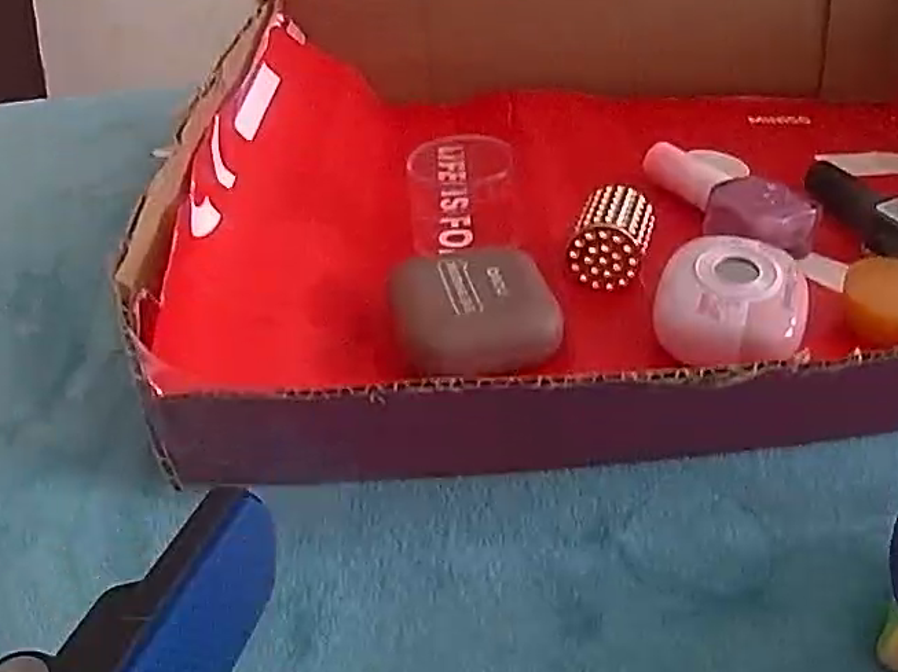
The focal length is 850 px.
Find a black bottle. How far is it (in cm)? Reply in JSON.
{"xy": [895, 213], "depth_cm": 30.1}
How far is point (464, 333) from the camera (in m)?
0.233
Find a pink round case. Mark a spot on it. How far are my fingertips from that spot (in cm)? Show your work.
Where the fingertips would meet: pixel (575, 489), depth ≈ 13.1 cm
Pink round case: pixel (730, 300), depth ≈ 24.0 cm
Forward = object depth − fingertip depth = 24.0 − 13.1 = 10.9 cm
Right of the fingertips ≈ 4.4 cm
Down from the fingertips ≈ -2.6 cm
Total distance = √(forward² + right² + down²) = √(10.9² + 4.4² + (-2.6)²) = 12.0 cm
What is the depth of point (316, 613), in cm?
17.2
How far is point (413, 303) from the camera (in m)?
0.242
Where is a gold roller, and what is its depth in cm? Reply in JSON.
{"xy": [614, 238], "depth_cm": 27.1}
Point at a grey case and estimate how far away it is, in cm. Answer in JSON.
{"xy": [476, 316], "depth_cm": 23.8}
